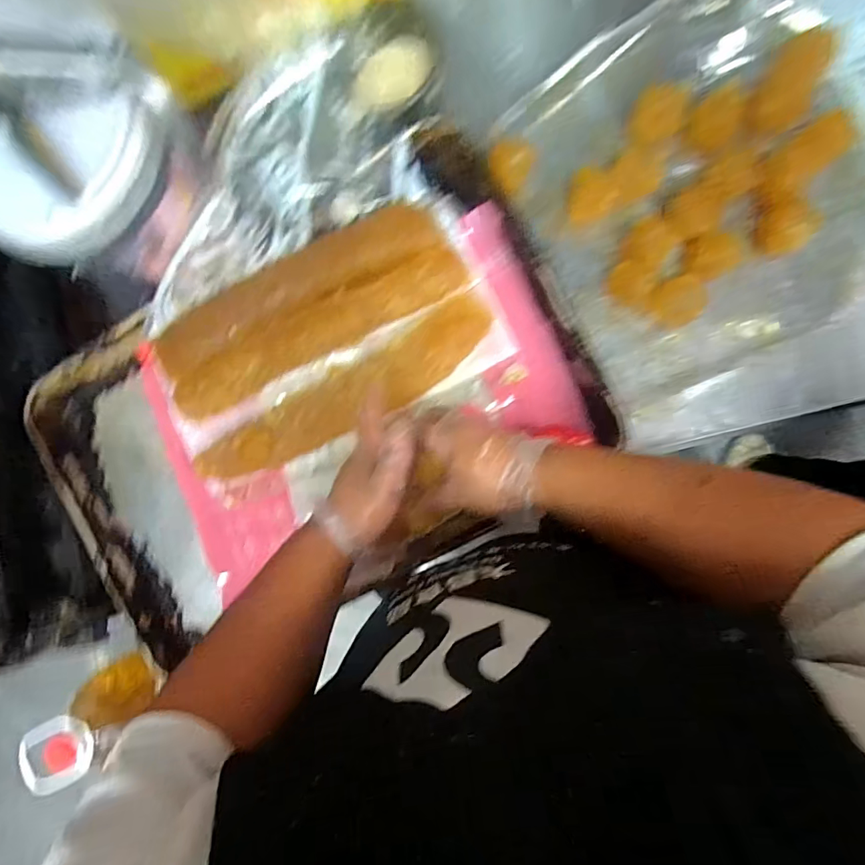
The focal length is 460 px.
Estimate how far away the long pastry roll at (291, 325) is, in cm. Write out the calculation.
Endpoints: (166, 377), (443, 237)
Physical size ≈ 34.3 cm
Apparent size = √((443 - 166)² + (377 - 237)²) = 310 px
Depth = focal length × physical size / apparent size = 460 × 34.3 / 310 = 50.9 cm
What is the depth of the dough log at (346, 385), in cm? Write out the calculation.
Endpoints: (208, 478), (488, 313)
Physical size ≈ 36.4 cm
Apparent size = √((488 - 208)² + (478 - 313)²) = 325 px
Depth = focal length × physical size / apparent size = 460 × 36.4 / 325 = 51.5 cm
